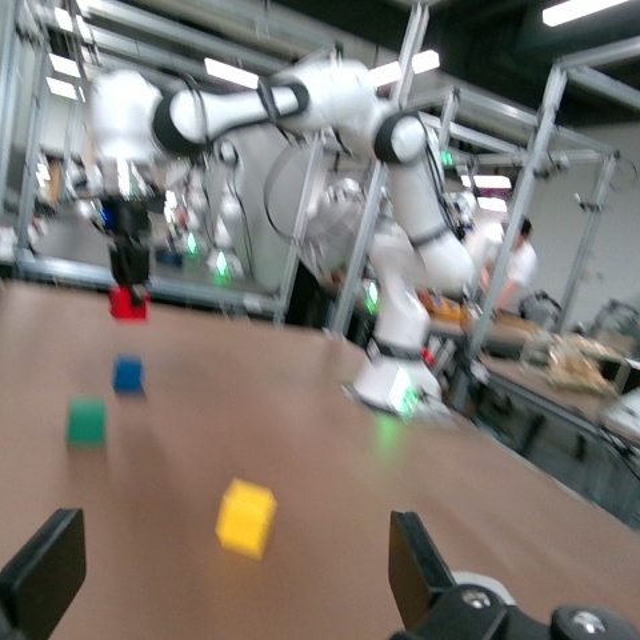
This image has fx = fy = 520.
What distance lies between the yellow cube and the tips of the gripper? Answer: About 44.2 centimeters
